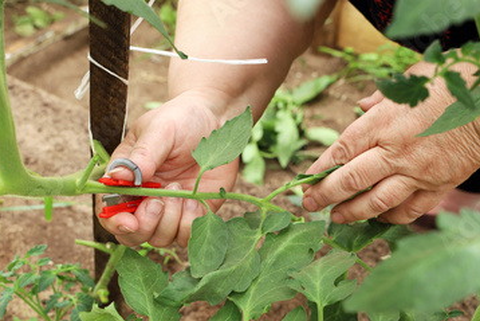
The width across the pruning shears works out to 2 in.
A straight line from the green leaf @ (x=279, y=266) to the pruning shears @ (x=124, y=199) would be 6 in long.
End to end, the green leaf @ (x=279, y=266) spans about 3 in.
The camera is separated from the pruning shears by 30 in.
